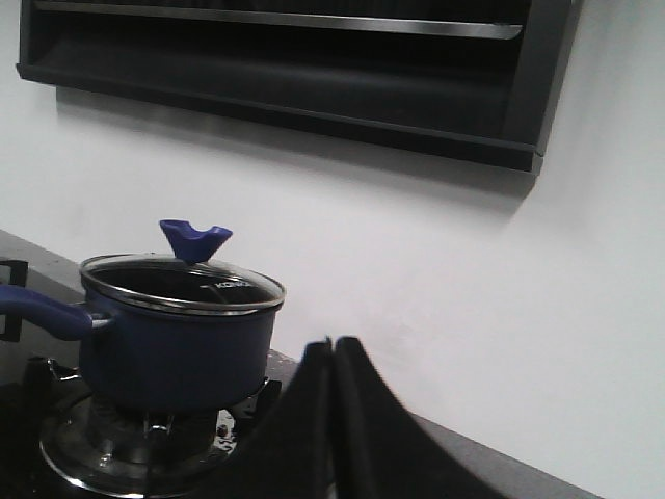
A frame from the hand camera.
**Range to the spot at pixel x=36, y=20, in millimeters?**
About 883 mm from the camera.

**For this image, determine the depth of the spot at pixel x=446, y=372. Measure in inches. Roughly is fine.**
Close to 24 in.

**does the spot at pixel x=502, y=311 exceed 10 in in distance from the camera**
Yes.

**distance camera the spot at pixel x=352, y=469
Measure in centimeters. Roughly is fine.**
The depth is 7 cm.

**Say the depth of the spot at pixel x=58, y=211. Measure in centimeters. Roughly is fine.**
It's roughly 95 cm from the lens.

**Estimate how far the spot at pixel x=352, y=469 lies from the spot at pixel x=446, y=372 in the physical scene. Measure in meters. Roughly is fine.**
Just about 0.56 m.

